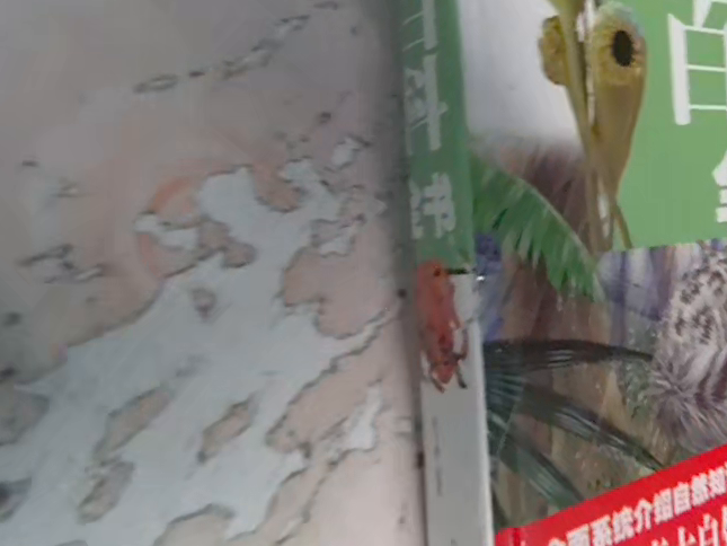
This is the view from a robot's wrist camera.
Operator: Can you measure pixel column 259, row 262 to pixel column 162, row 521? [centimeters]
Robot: 4.7 centimeters
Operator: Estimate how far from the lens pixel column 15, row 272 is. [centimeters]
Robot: 14.4 centimeters, roughly.
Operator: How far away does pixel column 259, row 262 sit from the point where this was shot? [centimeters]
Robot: Roughly 16.0 centimeters from the viewpoint.
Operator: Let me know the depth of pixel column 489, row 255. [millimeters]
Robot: Roughly 151 millimeters.
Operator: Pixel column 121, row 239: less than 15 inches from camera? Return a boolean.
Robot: true
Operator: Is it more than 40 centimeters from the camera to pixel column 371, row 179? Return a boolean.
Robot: false
